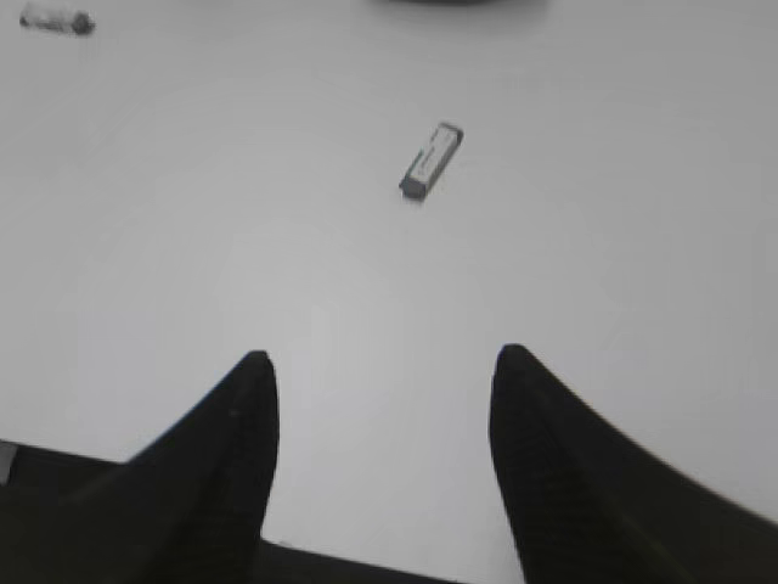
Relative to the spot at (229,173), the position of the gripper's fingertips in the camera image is lower.
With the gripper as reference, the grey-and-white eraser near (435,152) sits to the right.
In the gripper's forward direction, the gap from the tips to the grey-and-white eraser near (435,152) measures 29.1 cm.
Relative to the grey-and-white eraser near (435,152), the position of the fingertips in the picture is lower.
